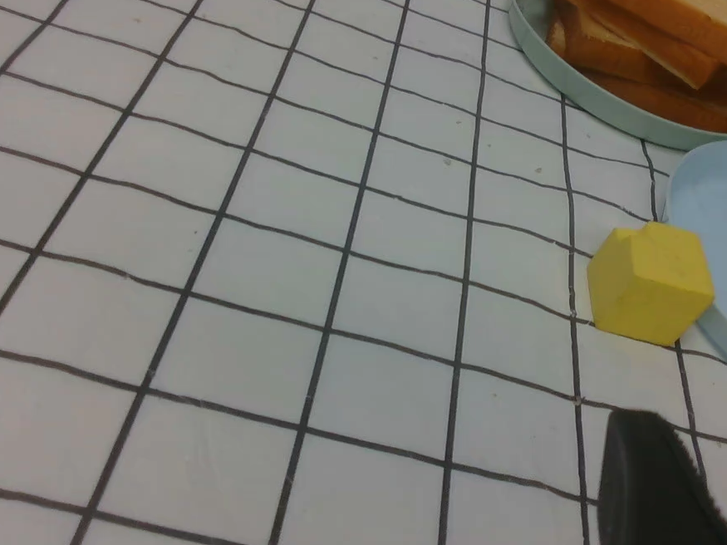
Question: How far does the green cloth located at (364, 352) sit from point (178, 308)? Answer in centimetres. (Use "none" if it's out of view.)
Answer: none

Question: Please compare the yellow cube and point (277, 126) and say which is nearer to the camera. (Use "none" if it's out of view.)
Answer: yellow cube

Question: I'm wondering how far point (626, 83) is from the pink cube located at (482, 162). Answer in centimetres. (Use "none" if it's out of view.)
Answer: none

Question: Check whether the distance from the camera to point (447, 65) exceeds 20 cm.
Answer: Yes.

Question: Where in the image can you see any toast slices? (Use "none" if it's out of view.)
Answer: (695, 20)

